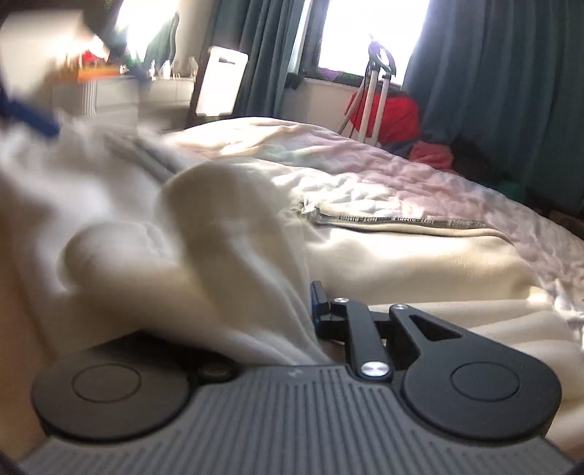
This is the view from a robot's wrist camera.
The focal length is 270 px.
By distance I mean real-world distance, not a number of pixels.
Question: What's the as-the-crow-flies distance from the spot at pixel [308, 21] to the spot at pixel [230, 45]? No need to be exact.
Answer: 0.6 meters

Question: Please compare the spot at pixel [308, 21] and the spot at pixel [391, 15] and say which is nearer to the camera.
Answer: the spot at pixel [391, 15]

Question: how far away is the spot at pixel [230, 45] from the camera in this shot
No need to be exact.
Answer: 1.6 meters

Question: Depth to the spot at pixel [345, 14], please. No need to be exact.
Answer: 1.5 meters

